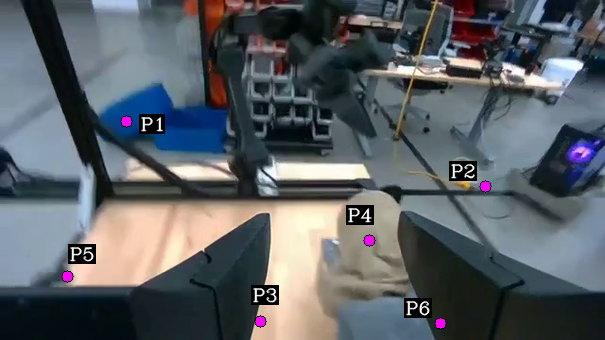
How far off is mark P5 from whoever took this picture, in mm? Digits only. 604
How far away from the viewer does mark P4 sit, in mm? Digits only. 465
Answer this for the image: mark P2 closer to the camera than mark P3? No
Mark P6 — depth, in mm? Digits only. 80
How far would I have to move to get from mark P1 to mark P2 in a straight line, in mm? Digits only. 3003
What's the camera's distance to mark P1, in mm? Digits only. 2357
